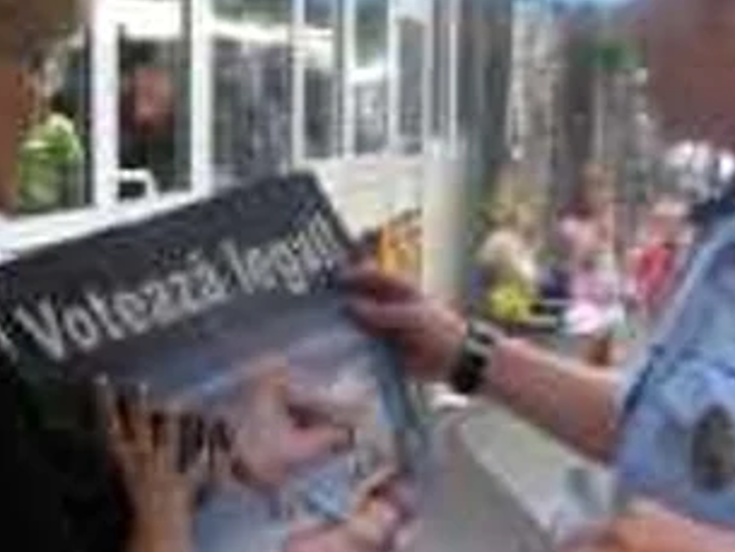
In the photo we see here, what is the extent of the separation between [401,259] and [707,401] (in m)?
7.02

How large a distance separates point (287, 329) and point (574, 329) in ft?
19.4

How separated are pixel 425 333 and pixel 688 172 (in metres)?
11.8

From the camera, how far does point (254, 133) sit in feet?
24.6

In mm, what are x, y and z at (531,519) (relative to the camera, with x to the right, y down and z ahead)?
(122, 181, 1705)

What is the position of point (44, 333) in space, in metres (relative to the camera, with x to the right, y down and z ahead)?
(-0.23, 0.04, 1.62)

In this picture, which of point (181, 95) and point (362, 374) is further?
point (181, 95)

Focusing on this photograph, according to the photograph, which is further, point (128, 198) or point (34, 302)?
point (128, 198)

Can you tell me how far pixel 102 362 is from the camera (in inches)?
64.4

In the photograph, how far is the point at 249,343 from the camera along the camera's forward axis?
69.3 inches

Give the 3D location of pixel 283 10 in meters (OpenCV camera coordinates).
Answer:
(-0.29, -0.91, 7.90)

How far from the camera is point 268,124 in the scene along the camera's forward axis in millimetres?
7745

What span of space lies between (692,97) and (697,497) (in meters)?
0.31

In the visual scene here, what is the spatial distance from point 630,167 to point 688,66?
1602 centimetres

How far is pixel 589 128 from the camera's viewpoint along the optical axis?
60.3ft

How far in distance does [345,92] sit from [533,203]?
5593 millimetres

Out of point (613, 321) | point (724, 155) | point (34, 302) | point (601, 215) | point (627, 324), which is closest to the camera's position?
point (34, 302)

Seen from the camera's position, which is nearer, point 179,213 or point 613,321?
point 179,213

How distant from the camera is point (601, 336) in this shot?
4.71 m

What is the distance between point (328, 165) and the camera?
28.8 ft

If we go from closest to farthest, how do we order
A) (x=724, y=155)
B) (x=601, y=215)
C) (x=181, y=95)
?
(x=724, y=155)
(x=181, y=95)
(x=601, y=215)

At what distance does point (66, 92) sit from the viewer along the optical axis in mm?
5158

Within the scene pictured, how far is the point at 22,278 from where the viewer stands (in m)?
1.64
